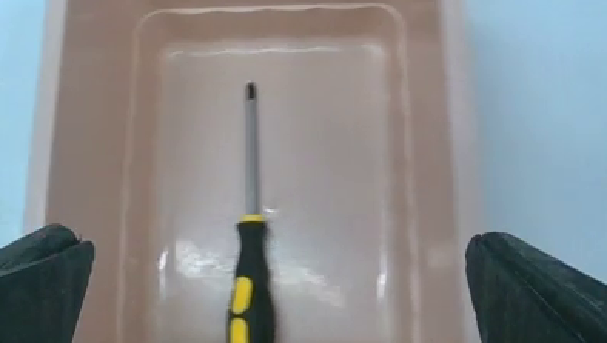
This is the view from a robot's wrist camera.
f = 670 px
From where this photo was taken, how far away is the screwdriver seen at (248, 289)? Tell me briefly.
0.423 m from the camera.
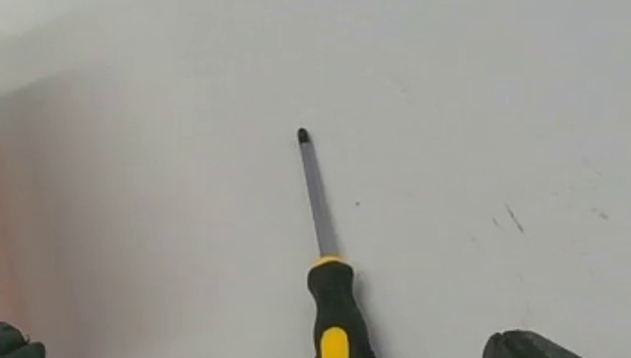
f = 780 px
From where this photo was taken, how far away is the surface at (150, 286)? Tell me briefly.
0.380 m from the camera.
